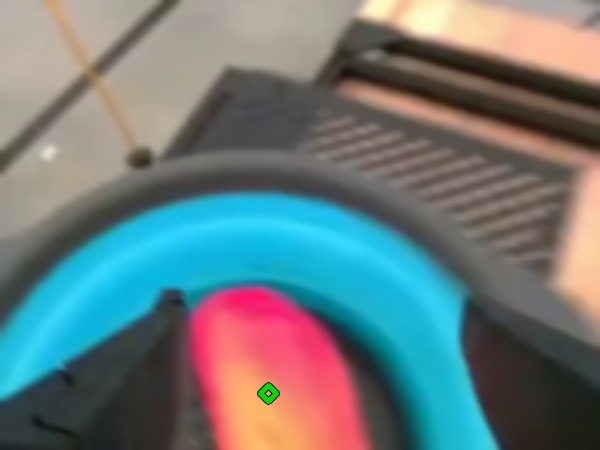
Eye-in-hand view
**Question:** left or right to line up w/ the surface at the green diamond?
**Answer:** left

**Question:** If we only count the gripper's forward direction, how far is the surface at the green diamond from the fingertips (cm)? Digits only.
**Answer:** 6.1

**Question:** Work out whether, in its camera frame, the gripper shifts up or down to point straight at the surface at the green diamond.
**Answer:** down

